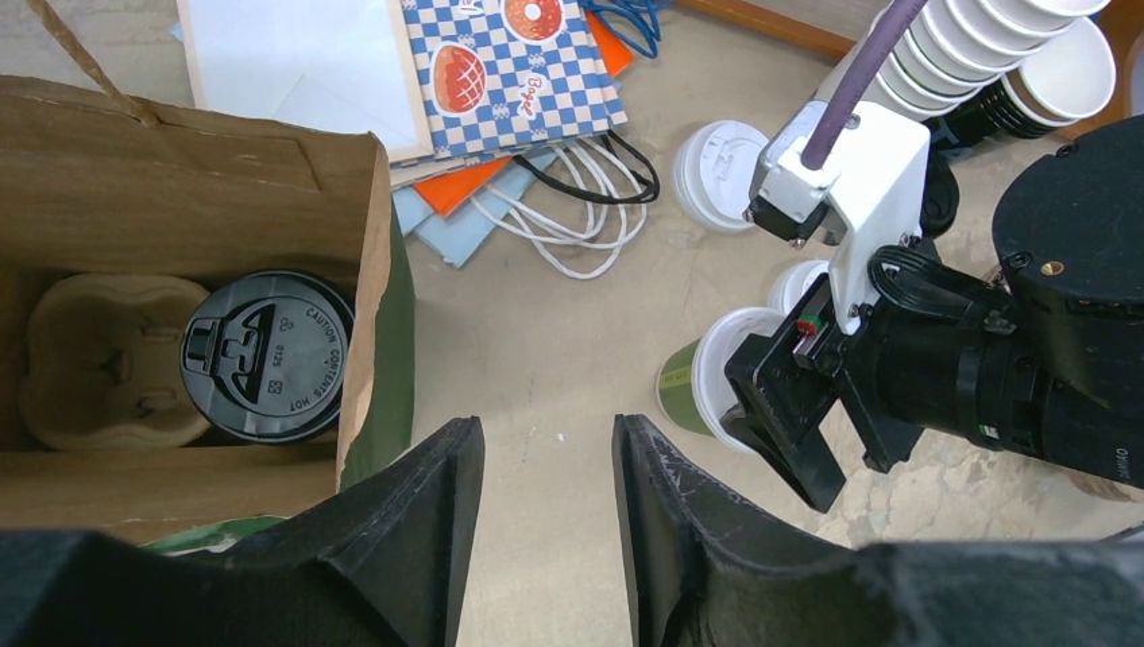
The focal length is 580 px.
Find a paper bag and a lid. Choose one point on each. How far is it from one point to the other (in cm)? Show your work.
Paper bag: pixel (153, 188), depth ≈ 21.9 cm
Lid: pixel (271, 324), depth ≈ 27.7 cm
Difference in the image plane ≈ 5.4 cm
Depth difference = 27.7 - 21.9 = 5.8 cm
Straight-line distance = √(difference in the image plane² + depth difference²) = √(5.4² + 5.8²) = 7.9 cm
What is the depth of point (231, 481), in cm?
28.4
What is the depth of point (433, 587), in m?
0.098
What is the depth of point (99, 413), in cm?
34.8
